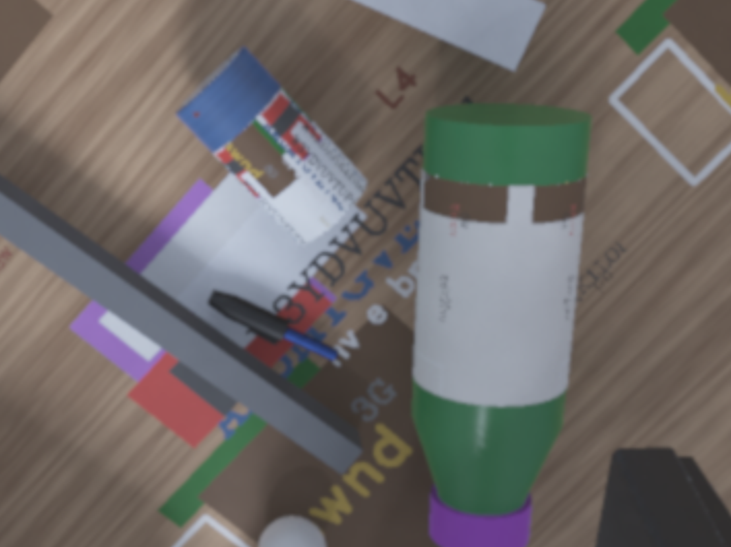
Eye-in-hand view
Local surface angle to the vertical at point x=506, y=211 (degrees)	81
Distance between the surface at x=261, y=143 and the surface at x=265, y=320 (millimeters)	59
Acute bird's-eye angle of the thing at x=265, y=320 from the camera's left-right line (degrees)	28
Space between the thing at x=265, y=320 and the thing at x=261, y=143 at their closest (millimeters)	25
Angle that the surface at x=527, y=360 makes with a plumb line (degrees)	76
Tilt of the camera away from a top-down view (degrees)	17
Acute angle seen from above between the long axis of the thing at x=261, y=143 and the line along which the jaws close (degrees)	48
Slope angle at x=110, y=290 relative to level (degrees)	1
